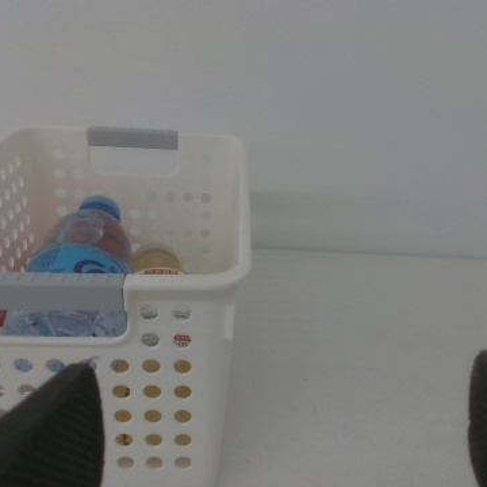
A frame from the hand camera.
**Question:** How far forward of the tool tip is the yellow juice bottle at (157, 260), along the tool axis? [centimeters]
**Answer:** 34.6 centimeters

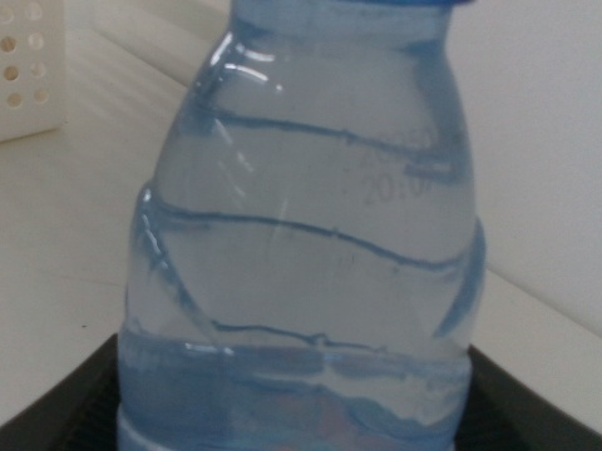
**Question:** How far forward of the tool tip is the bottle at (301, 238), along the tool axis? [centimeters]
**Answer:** 15.3 centimeters

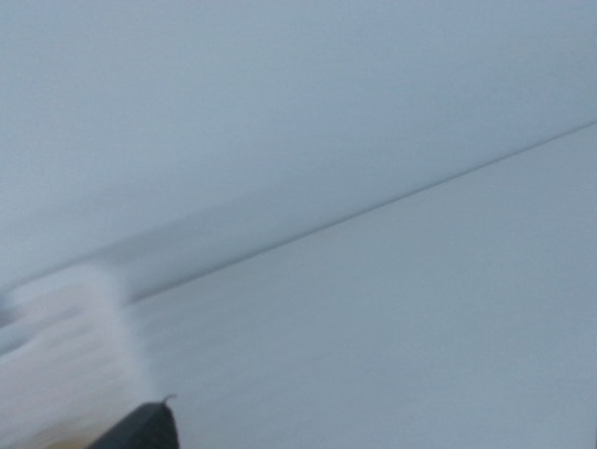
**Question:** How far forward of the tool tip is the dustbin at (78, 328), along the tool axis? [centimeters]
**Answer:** 33.4 centimeters

